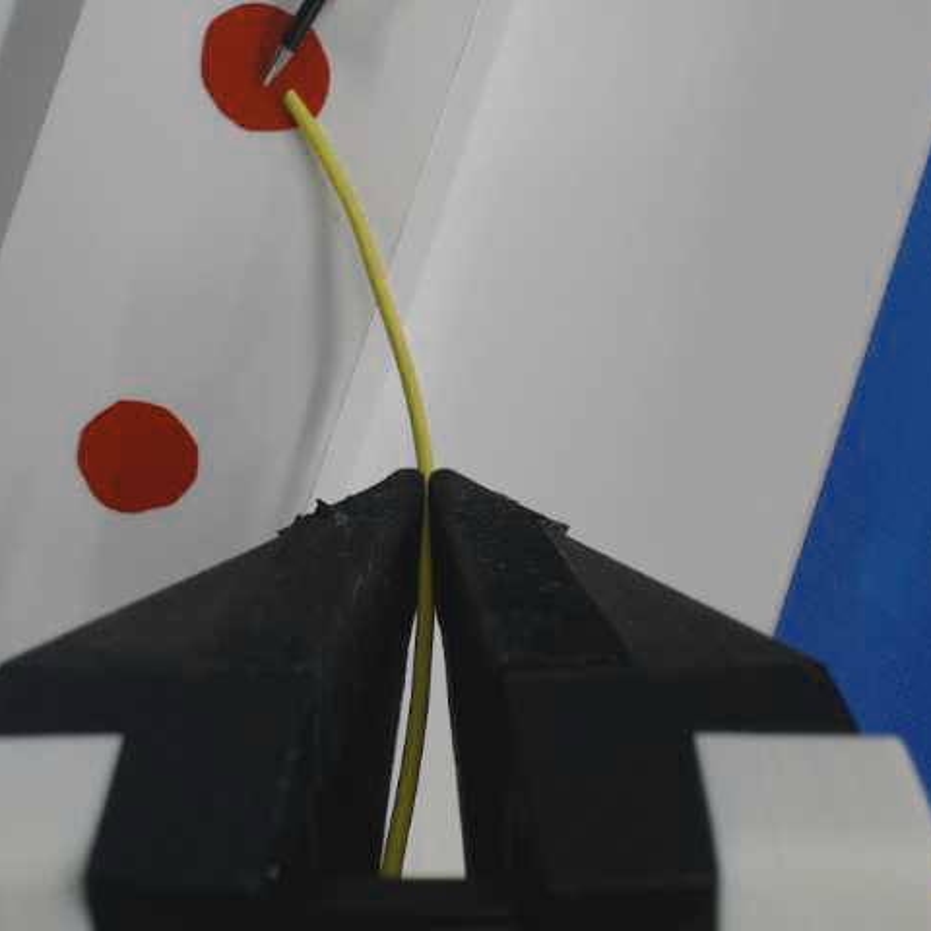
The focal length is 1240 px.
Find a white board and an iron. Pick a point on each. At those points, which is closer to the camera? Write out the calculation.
White board: at (644, 253), depth: about 20.9 cm
Iron: at (289, 41), depth: about 17.0 cm
Depths: 17.0 < 20.9
Closer to the camera: iron
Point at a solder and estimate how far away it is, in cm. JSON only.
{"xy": [373, 272], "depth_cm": 17.8}
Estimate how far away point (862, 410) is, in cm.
22.4
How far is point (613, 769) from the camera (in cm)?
7.0
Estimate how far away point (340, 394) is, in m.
0.184
